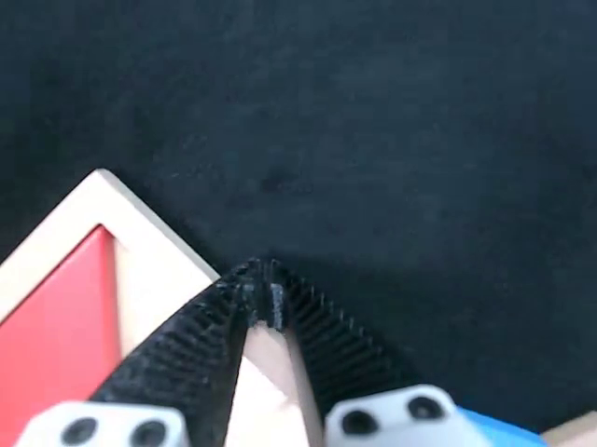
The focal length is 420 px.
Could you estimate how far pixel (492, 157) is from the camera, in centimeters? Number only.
12.8
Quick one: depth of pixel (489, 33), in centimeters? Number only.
12.2
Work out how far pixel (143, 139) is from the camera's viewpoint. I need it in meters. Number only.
0.121
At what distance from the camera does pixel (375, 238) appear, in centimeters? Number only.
12.9
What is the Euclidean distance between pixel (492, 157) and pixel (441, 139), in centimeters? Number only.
1.7
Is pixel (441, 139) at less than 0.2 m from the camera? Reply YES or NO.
YES
